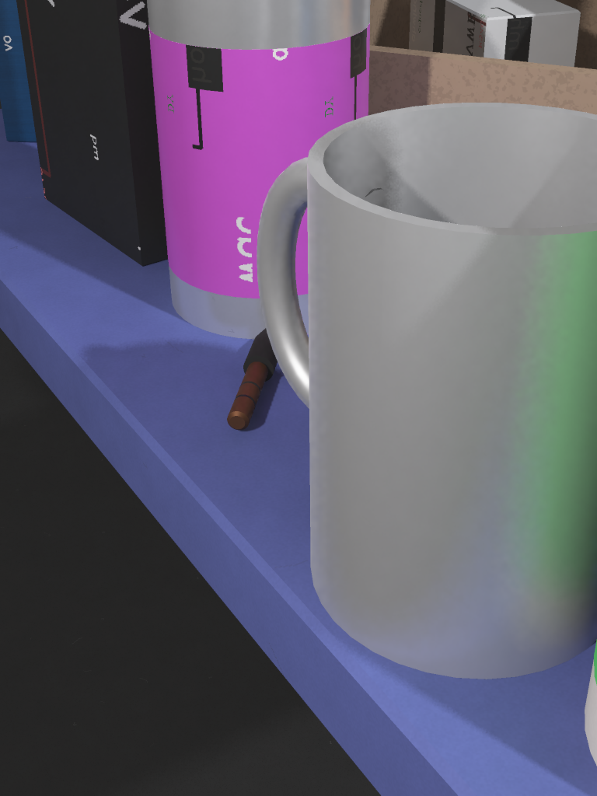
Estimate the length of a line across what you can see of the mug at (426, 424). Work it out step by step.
Physical size ≈ 12.1 cm
Edges: (426, 105), (426, 672)
Apparent size = 672 - 105 = 567 px
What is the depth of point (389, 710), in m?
0.22
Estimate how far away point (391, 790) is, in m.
0.23
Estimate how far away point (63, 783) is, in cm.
123.1
